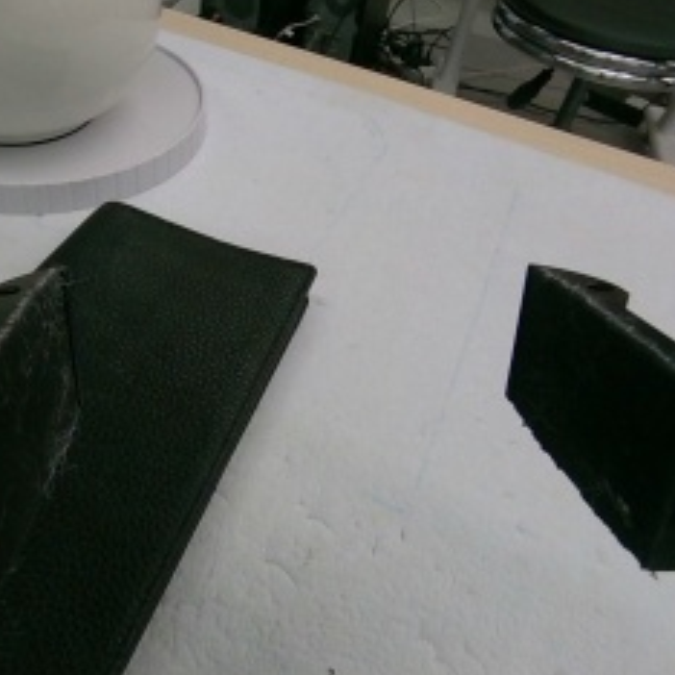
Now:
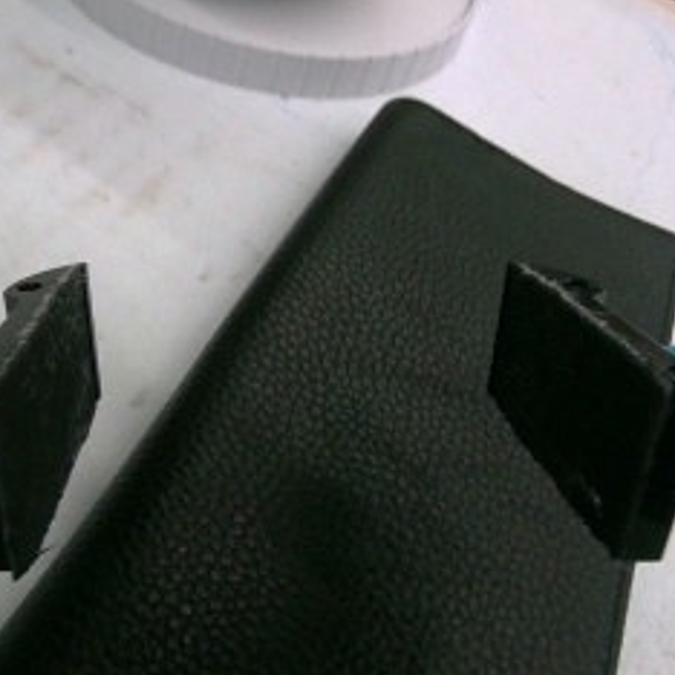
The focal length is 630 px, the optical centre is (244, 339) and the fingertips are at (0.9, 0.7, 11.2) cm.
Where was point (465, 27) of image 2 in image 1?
[195, 140]
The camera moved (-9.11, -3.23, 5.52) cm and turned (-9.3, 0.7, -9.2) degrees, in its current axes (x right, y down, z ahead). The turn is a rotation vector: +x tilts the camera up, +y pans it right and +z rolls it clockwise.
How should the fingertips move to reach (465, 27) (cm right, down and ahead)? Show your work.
In image 1: (195, 140)
Lens distortion: small
With the camera's turn undone = (195, 140) rotated by (9.3, -0.7, 9.2) degrees = (227, 14)
Disparity in x = 227 − 465 = -238 px
Pixels from centre = 227 − 244 = -17 px
Depth = (focal length × move right − pixels from centre × move ahead) ÷ disparity = (630 × (-9.11) − (-17) × 5.52) ÷ (-238) = (-5739.3 − (-93.84)) ÷ (-238) = -5645.46 ÷ (-238) = 23.7 cm
Right of the camera ≈ 8.4 cm
Down from the camera ≈ -11.9 cm
Offset = (right, down, depth) − fingertips = (8.4, -11.9, 23.7) − (0.9, 0.7, 11.2) = (7.5, -12.6, 12.5) cm
Would the fingertips close on that exact spot? no
